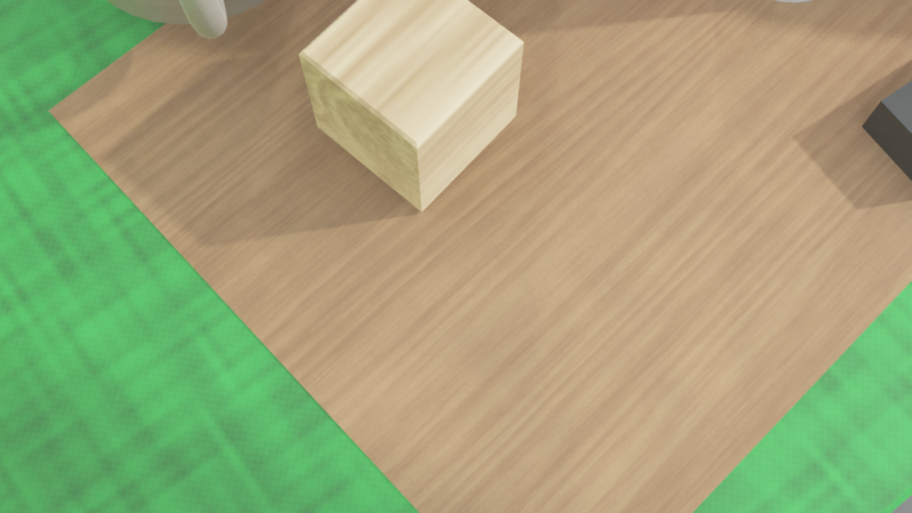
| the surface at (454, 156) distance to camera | 0.317 metres. |
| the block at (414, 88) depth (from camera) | 0.293 metres. |
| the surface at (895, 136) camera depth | 0.328 metres. |
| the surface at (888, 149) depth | 0.334 metres. |
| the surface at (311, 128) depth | 0.340 metres. |
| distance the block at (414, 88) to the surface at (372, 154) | 0.034 metres. |
